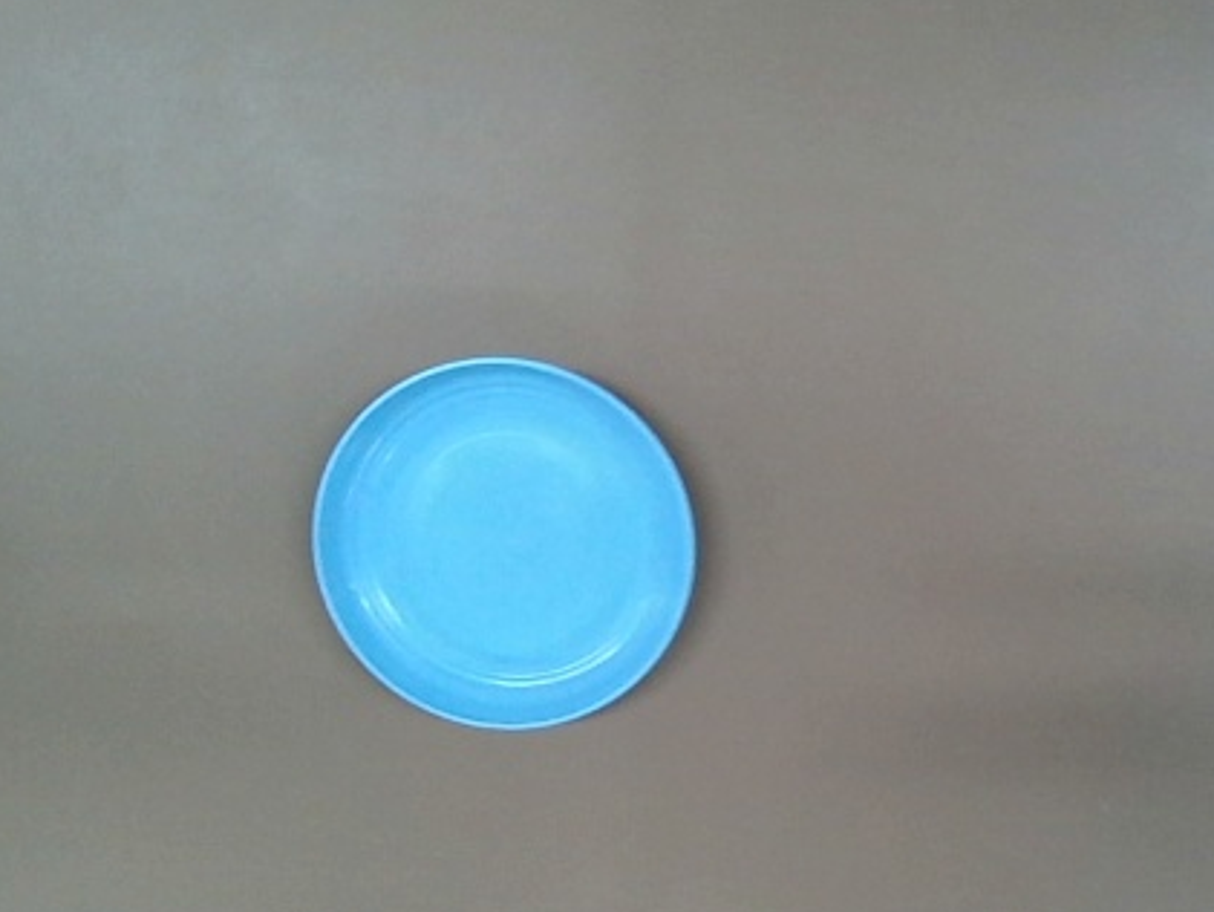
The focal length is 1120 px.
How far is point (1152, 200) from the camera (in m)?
0.57
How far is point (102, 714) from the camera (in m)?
0.62
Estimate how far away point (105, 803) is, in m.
0.63
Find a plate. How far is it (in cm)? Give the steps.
Pixel: (506, 523)
Edges: (315, 544), (693, 544)
Span in pixels = 693 - 315 = 378 px
Actual span ≈ 19.9 cm
Distance = focal length · actual span / span in pixels = 1120 · 19.9 / 378 = 59.0 cm
